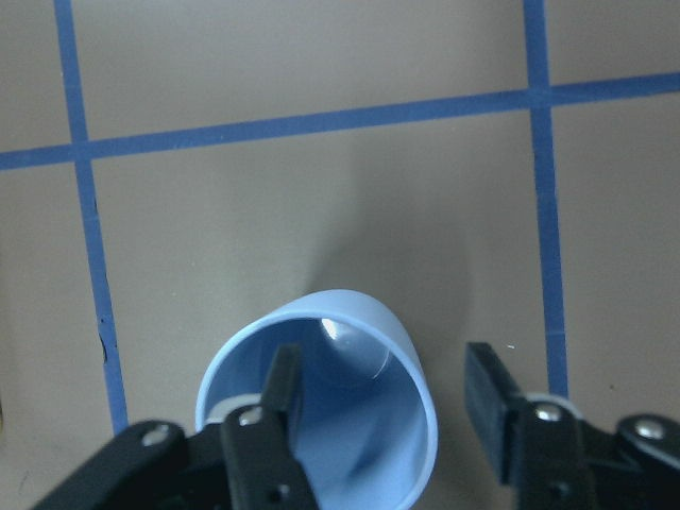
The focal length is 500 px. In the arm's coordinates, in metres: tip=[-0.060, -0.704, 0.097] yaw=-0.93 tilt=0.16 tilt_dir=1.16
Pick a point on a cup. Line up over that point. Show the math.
Cup: pixel (350, 320)
Going straight down, the gripper lands at: (390, 320)
Error right in the picture: about -0.013 m
Error up in the picture: about 0.015 m
Picture right, in the arm's axes = (cos(yaw), sin(yaw)) = (cos(-0.93), sin(-0.93)) = (0.598, -0.802)
Picture up, in the arm's axes = (-sin(yaw), cos(yaw)) = (0.802, 0.598)
Move = error right * picture right + error up * picture up = -0.013 * (0.598, -0.802) + 0.015 * (0.802, 0.598) = (0.004, 0.019) m
New position = tip + move = (-0.060, -0.704) + (0.004, 0.019) = (-0.056, -0.685) m
Length of the move = sqrt(0.004^2 + 0.019^2) = 0.019 m
Lined up already (within 0.02 m)? 0.019 < 0.02, so yes
